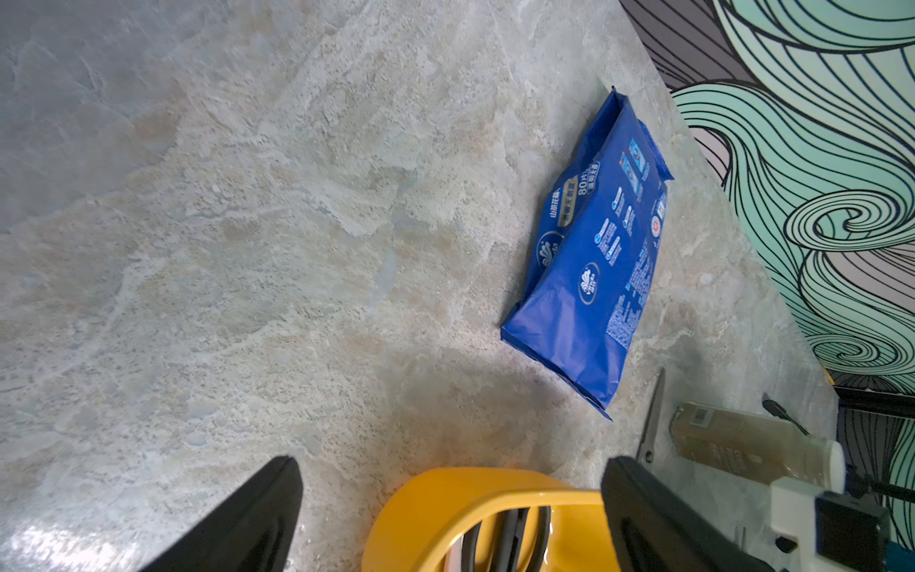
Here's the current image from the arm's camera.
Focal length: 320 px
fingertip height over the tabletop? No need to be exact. 9cm.
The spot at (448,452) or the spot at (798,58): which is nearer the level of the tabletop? The spot at (448,452).
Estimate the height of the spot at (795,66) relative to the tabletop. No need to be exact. 8cm.
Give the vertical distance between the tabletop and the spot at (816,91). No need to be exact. 9cm.
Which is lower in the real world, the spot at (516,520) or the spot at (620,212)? The spot at (516,520).
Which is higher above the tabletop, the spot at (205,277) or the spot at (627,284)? The spot at (627,284).
